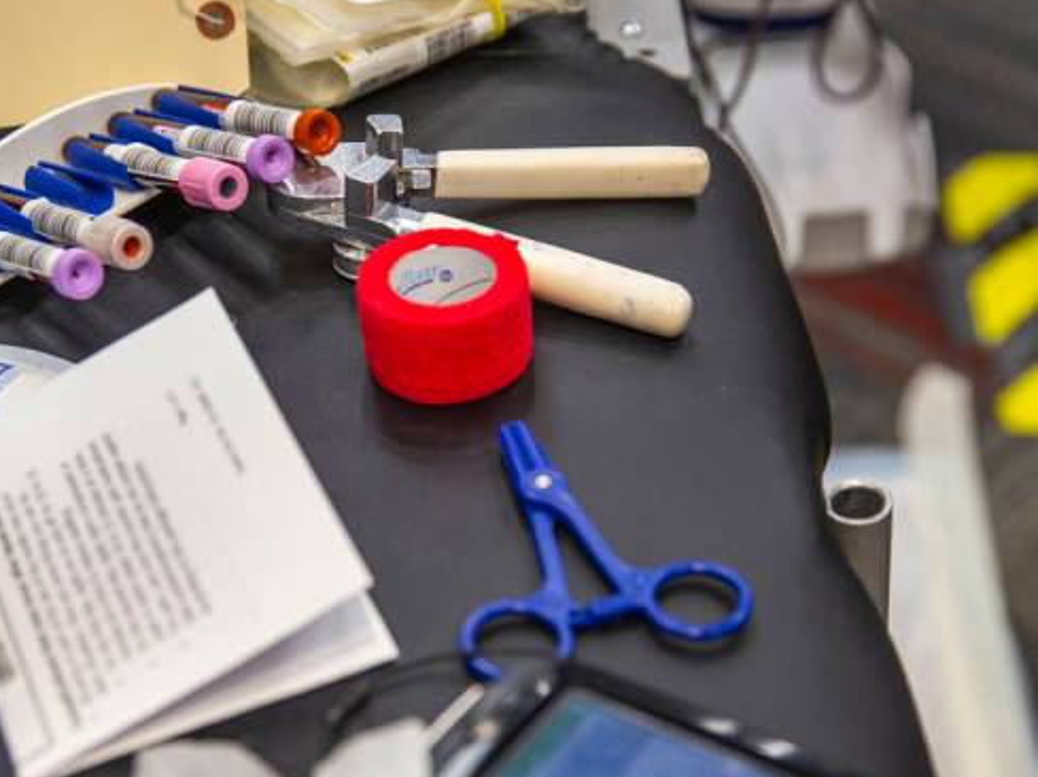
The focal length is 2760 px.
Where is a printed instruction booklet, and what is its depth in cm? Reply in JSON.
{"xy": [145, 550], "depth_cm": 74.2}
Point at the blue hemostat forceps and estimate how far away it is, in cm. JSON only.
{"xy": [614, 570], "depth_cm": 73.7}
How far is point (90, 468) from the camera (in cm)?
76.7
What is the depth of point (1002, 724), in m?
1.206
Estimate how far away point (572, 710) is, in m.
0.679
